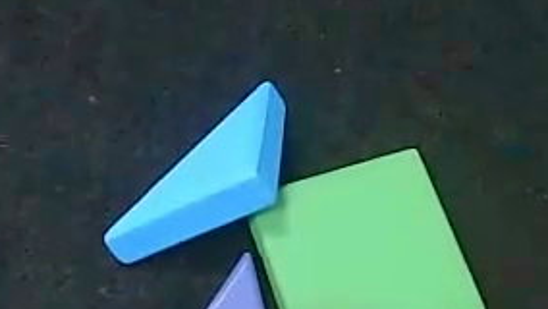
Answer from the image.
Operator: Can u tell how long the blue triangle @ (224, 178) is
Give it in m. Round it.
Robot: 0.04 m
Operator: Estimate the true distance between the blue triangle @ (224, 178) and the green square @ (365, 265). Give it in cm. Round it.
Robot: 3 cm
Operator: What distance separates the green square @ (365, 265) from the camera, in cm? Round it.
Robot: 16 cm
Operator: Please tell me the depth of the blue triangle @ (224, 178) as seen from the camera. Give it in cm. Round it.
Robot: 16 cm
